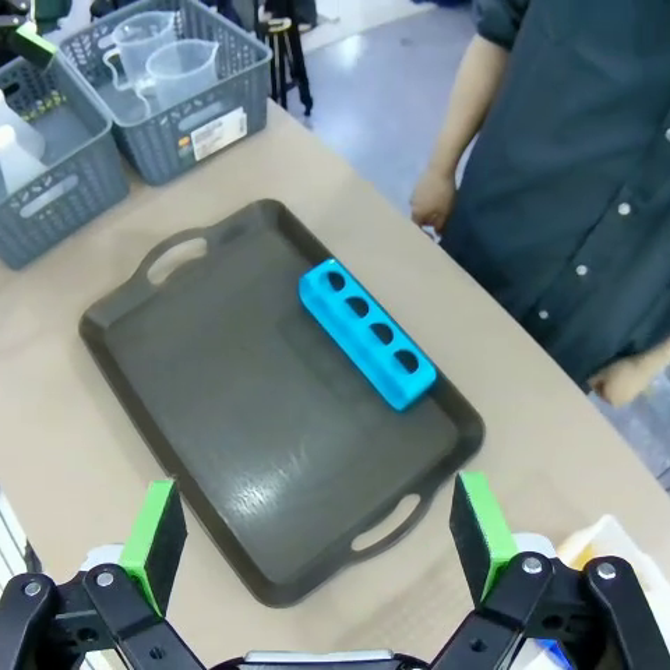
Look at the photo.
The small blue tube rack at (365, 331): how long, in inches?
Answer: 6.7
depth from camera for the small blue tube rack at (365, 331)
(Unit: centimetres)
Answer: 50.1
